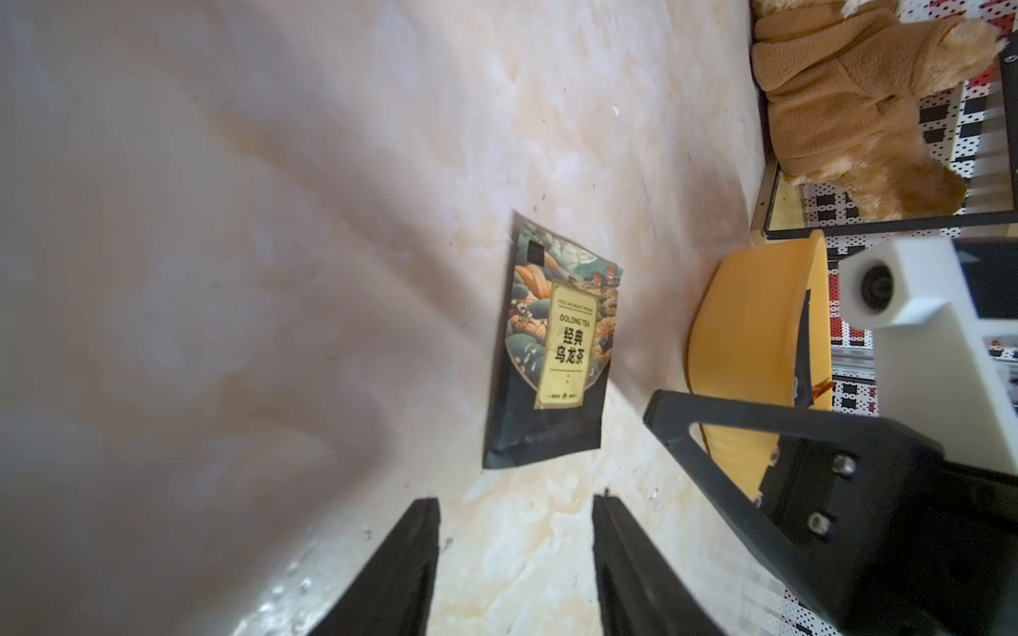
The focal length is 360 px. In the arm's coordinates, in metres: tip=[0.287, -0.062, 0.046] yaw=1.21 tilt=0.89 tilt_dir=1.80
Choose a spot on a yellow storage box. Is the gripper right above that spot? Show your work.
Yellow storage box: at (738, 329)
Going straight down, the gripper lands at: (436, 472)
Offset right in the picture ~ 0.208 m
Offset up in the picture ~ 0.037 m
Picture right, in the arm's axes = (cos(yaw), sin(yaw)) = (cos(1.21), sin(1.21)) = (0.353, 0.936)
Picture up, in the arm's axes = (-sin(yaw), cos(yaw)) = (-0.936, 0.353)
Move = offset right * picture right + offset up * picture up = 0.208 * (0.353, 0.936) + 0.037 * (-0.936, 0.353) = (0.039, 0.208) m
Target = tip + move = (0.287, -0.062) + (0.039, 0.208) = (0.326, 0.146) m
Length of the move = sqrt(0.039**2 + 0.208**2) = 0.212 m
Lined up (within 0.02 m)? 0.212 >= 0.02, so no
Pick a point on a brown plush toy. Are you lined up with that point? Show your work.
Brown plush toy: at (836, 94)
Going straight down, the gripper lands at: (436, 472)
Offset right in the picture ~ 0.352 m
Offset up in the picture ~ 0.223 m
Picture right, in the arm's axes = (cos(yaw), sin(yaw)) = (cos(1.21), sin(1.21)) = (0.353, 0.936)
Picture up, in the arm's axes = (-sin(yaw), cos(yaw)) = (-0.936, 0.353)
Move = offset right * picture right + offset up * picture up = 0.352 * (0.353, 0.936) + 0.223 * (-0.936, 0.353) = (-0.084, 0.408) m
Target = tip + move = (0.287, -0.062) + (-0.084, 0.408) = (0.203, 0.346) m
Length of the move = sqrt((-0.084)**2 + 0.408**2) = 0.417 m
Lined up (within 0.02 m)? 0.417 >= 0.02, so no
